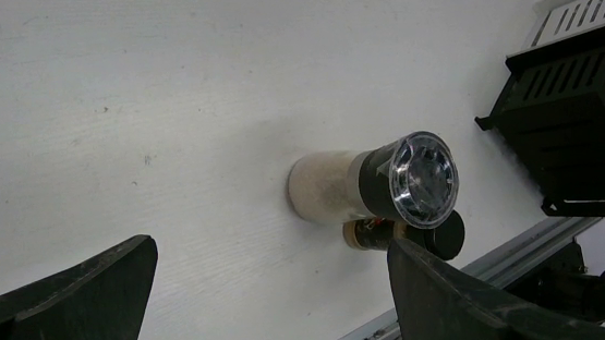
### How close are the fingertips to the black compartmented rack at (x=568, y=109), distance-wise?
16.1 inches.

